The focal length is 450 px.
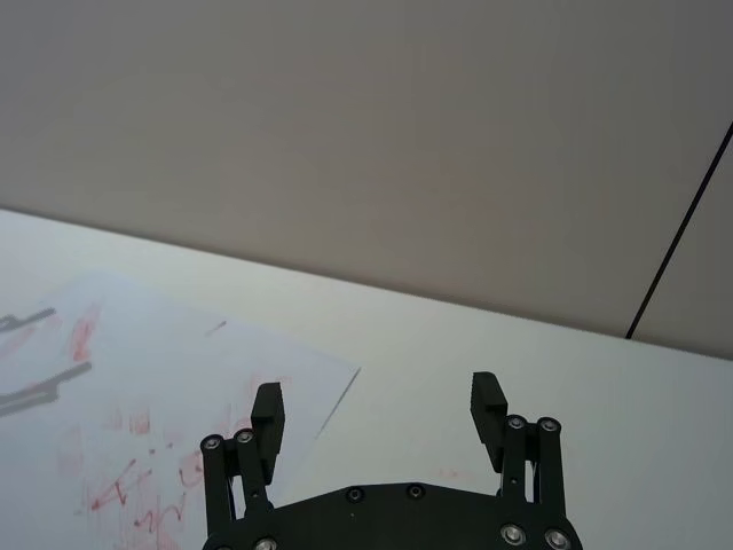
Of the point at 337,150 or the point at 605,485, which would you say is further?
the point at 337,150

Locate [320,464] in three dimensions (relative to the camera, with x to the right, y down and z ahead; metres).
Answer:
(-0.029, 0.123, 0.292)

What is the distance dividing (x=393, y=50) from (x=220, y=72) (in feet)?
0.48

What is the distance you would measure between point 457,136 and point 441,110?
0.02 meters

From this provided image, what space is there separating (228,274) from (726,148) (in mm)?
419

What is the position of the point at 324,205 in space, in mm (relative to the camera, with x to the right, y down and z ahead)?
(-37, -65, 419)

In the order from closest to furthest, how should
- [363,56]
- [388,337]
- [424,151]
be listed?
[363,56]
[424,151]
[388,337]

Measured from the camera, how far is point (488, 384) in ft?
0.56

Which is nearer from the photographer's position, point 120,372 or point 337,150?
point 120,372

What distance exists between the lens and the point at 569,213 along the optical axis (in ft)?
1.18

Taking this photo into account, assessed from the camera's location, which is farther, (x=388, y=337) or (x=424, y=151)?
(x=388, y=337)

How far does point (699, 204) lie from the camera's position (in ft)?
1.08

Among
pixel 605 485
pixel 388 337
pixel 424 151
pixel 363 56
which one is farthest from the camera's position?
pixel 388 337

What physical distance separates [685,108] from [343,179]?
0.835ft

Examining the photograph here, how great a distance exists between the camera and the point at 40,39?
0.40m

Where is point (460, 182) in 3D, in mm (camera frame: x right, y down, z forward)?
(79, -76, 371)

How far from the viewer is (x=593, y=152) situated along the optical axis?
0.33 metres

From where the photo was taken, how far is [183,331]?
1.260ft

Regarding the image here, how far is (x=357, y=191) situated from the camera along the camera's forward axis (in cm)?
40.2

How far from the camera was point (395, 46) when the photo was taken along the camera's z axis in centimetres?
32.3

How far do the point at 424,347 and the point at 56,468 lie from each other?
0.893 ft

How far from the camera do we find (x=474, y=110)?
0.33 m

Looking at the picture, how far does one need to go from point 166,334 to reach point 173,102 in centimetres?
20.4
